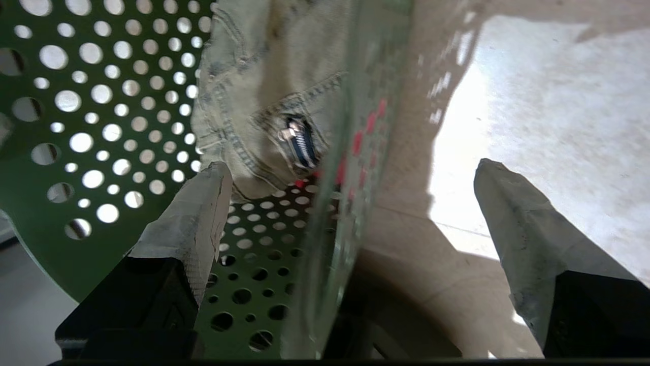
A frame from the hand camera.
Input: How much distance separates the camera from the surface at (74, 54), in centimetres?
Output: 28.2 cm
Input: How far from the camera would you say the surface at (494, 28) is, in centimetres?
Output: 35.5 cm
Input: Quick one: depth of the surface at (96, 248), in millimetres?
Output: 333 mm
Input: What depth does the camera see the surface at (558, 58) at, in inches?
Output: 13.5 in
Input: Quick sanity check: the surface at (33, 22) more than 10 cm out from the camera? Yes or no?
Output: yes
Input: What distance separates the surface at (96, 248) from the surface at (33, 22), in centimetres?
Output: 20.9 cm
